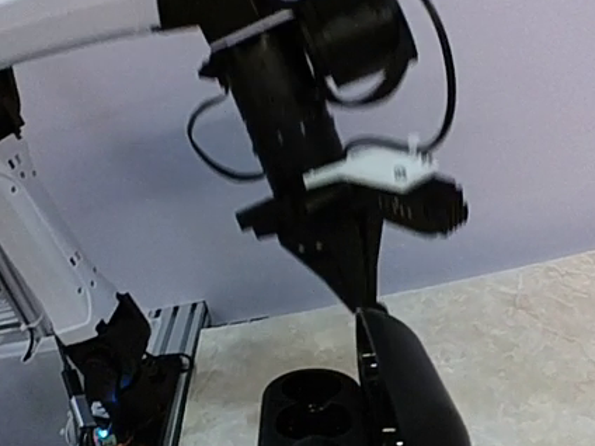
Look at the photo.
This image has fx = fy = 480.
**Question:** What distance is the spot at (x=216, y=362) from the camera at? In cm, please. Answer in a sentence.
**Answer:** The distance from the camera to the spot at (x=216, y=362) is 57.1 centimetres.

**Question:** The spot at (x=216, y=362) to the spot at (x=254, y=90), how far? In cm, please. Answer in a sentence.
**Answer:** In the real scene, the spot at (x=216, y=362) and the spot at (x=254, y=90) are separated by 38.1 centimetres, point to point.

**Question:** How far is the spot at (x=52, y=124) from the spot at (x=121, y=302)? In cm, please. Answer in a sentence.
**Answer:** Taking depth into account, the spot at (x=52, y=124) and the spot at (x=121, y=302) are 28.6 centimetres apart.

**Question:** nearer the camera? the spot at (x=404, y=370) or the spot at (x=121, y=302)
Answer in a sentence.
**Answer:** Depth-wise, of the spot at (x=404, y=370) and the spot at (x=121, y=302), the nearer is the spot at (x=404, y=370).

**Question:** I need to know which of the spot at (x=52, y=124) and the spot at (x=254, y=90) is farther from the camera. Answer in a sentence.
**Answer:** Between the spot at (x=52, y=124) and the spot at (x=254, y=90), the object deeper in the scene is the spot at (x=52, y=124).

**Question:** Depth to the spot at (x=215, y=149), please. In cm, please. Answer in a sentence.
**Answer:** From the viewpoint of this photo, the spot at (x=215, y=149) is 59.4 centimetres away.

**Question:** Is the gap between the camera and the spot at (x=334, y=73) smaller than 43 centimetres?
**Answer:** Yes

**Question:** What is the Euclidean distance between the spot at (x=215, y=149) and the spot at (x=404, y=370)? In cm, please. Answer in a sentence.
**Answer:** Measured point to point, the spot at (x=215, y=149) and the spot at (x=404, y=370) are 53.8 centimetres apart.

